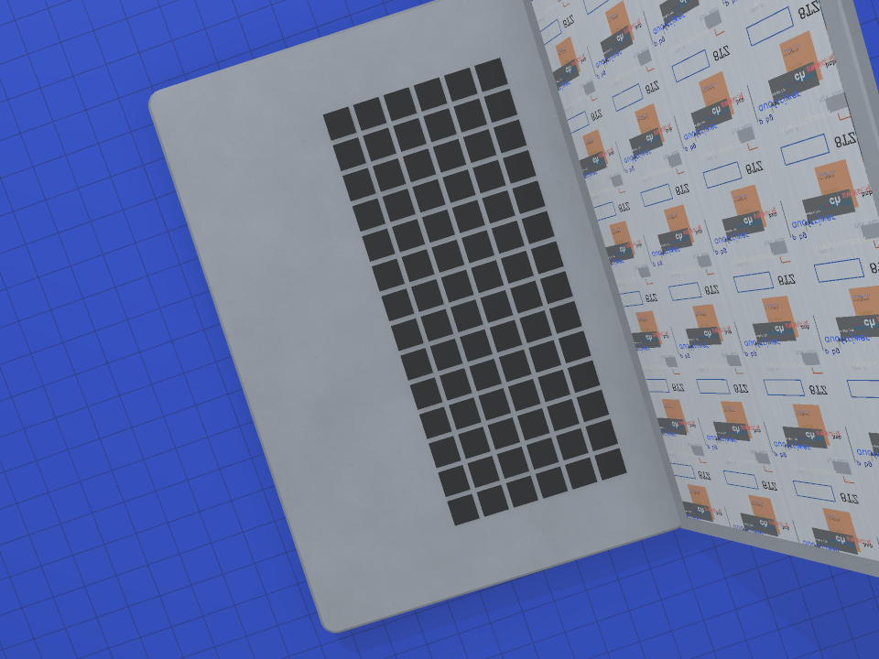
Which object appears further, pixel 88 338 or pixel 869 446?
pixel 88 338

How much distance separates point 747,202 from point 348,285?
24.0 centimetres

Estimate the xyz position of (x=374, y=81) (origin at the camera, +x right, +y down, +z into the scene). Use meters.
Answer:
(-0.039, -0.148, 0.556)

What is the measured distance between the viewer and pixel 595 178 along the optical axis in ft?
1.775

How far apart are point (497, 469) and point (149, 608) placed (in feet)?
0.787

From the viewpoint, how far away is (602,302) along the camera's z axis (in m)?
0.565

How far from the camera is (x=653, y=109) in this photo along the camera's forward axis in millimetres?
475

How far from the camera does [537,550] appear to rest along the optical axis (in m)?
0.577

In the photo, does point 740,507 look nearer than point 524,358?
Yes

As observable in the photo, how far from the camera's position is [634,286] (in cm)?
54.0

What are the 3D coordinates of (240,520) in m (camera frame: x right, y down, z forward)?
(-0.126, 0.121, 0.589)

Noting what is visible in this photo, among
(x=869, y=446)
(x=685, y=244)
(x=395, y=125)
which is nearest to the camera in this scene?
(x=869, y=446)

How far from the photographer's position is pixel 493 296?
1.851 feet

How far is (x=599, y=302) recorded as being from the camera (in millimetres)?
565

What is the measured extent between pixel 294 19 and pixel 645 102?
0.735ft

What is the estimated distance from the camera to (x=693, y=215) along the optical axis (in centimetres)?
47.3

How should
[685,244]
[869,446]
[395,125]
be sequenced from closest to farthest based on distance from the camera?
1. [869,446]
2. [685,244]
3. [395,125]

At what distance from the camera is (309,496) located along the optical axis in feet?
1.887

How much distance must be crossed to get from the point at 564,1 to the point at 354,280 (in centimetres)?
20.0

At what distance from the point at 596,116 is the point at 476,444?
8.14 inches

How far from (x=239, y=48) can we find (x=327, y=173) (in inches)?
3.73

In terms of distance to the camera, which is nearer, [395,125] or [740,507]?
[740,507]

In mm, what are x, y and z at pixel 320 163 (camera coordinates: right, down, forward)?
(-71, -100, 559)
